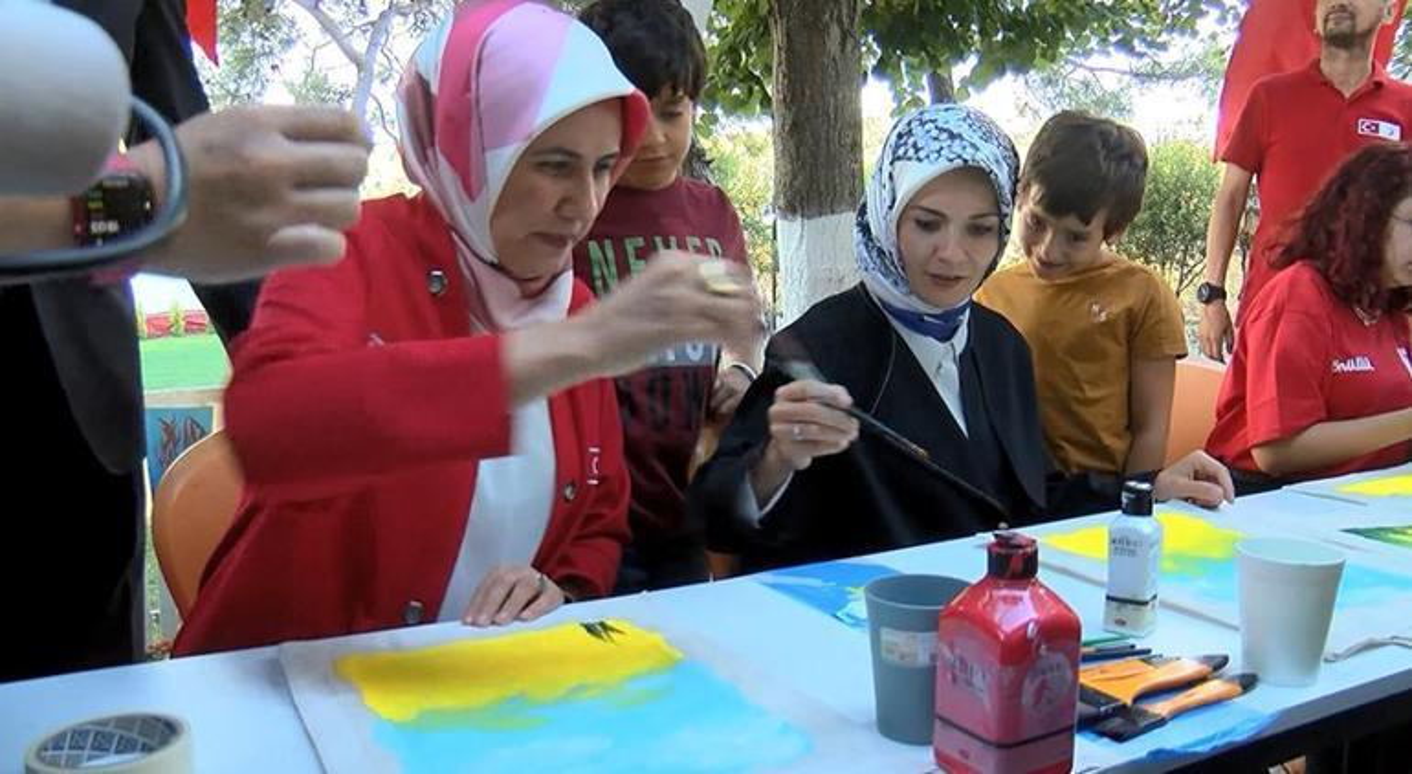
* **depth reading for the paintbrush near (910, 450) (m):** 1.6
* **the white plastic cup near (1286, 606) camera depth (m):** 1.3
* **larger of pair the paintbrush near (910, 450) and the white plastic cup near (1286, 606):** paintbrush
